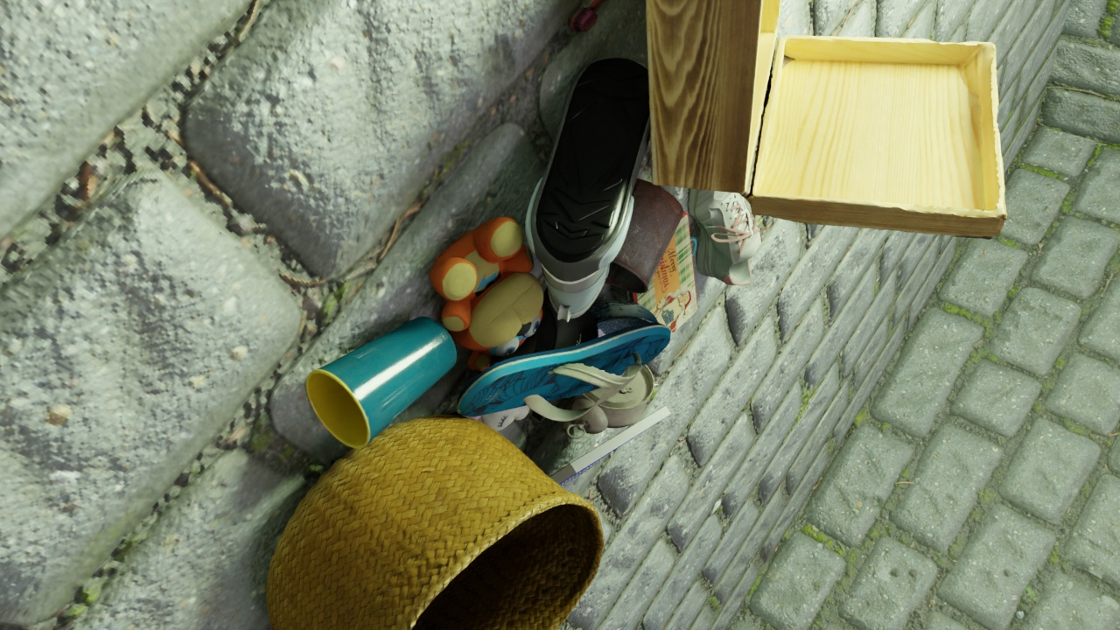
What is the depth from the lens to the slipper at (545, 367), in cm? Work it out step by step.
Edges: (460, 397), (668, 343)
Actual span across the view ≈ 23.0 cm
Span in pixels = √((668 − 460)² + (397 − 343)²) = 215 px
Focal length ≈ 800 px
Depth = focal length × actual span / span in pixels = 800 × 23.0 / 215 = 85.6 cm
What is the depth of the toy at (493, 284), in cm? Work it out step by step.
Edges: (460, 237), (520, 346)
Actual span across the view ≈ 12.1 cm
Span in pixels = √((520 − 460)² + (346 − 237)²) = 124 px
Depth = focal length × actual span / span in pixels = 800 × 12.1 / 124 = 78.1 cm
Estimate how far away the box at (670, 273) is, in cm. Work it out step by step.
Edges: (688, 216), (631, 299)
Actual span across the view ≈ 13.3 cm
Span in pixels = √((688 − 631)² + (299 − 216)²) = 101 px
Depth = focal length × actual span / span in pixels = 800 × 13.3 / 101 = 105.3 cm
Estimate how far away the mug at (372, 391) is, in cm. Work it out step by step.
Edges: (318, 418), (456, 347)
Actual span across the view ≈ 13.9 cm
Span in pixels = √((456 − 318)² + (418 − 347)²) = 155 px
Depth = focal length × actual span / span in pixels = 800 × 13.9 / 155 = 71.7 cm
